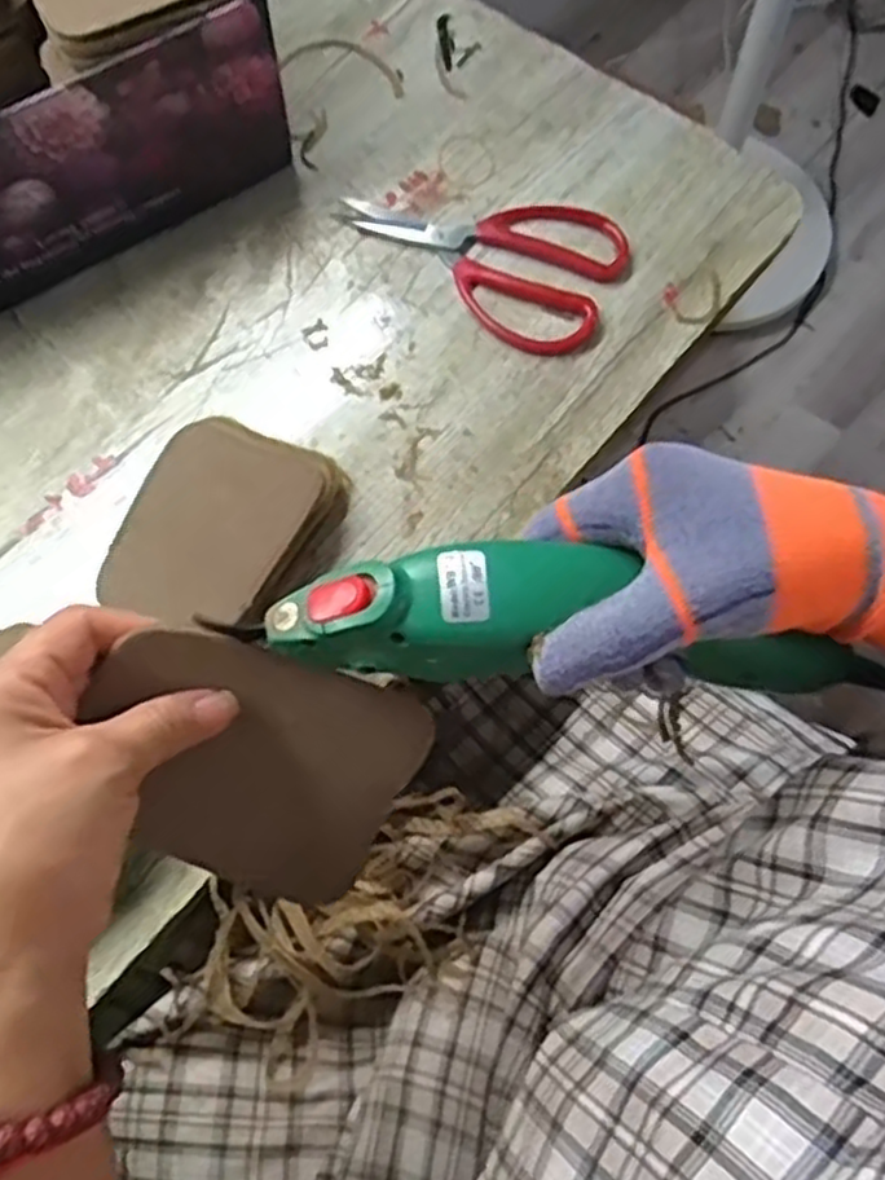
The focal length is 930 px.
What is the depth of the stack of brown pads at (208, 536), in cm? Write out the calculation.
Endpoints: (275, 439), (176, 628)
Real size ≈ 11.8 cm
Size in the image = √((275 - 176)² + (628 - 439)²) = 213 px
Distance from the camera = focal length · real size / size in the image = 930 · 11.8 / 213 = 51.5 cm
